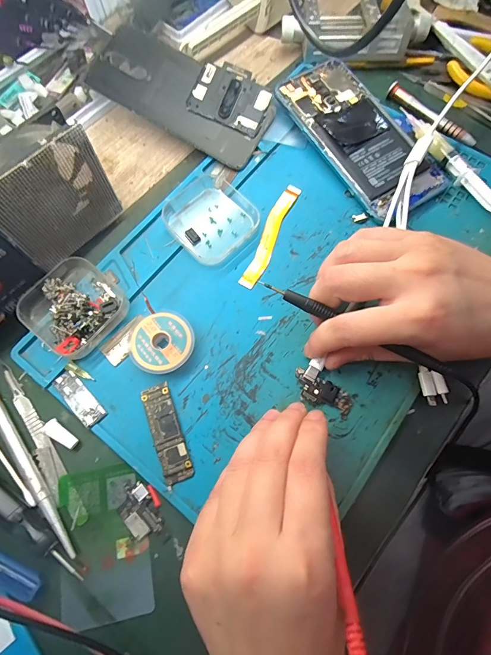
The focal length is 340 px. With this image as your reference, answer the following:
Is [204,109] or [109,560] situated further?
[204,109]

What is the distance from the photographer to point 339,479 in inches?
8.76

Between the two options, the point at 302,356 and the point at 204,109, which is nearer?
the point at 302,356

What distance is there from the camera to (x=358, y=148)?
0.952ft

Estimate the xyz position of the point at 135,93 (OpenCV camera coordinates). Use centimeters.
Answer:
(-9.7, -20.7, 30.2)

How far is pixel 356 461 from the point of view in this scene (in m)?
0.224

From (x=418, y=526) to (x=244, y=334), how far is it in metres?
0.324

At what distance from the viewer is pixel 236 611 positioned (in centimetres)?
15.2

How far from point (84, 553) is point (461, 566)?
404 millimetres

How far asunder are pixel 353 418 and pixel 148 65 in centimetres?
34.5

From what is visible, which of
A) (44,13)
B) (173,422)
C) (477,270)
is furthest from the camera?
(44,13)

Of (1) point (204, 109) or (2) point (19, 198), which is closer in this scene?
(2) point (19, 198)

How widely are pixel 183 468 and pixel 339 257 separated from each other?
0.168 metres

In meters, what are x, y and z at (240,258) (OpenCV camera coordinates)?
(-0.004, -0.055, 0.274)

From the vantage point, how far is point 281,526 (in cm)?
15.5

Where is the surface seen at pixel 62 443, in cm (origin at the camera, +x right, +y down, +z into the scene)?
(-12.2, 7.7, 22.8)

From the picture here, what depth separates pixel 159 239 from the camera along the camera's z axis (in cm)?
28.1

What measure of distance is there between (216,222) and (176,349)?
11.3 cm

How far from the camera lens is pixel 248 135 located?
0.306m

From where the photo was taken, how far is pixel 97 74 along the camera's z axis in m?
0.300

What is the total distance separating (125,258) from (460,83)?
13.94 inches

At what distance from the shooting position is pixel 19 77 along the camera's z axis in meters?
0.331

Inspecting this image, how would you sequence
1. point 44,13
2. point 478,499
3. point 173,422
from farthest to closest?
point 478,499
point 44,13
point 173,422
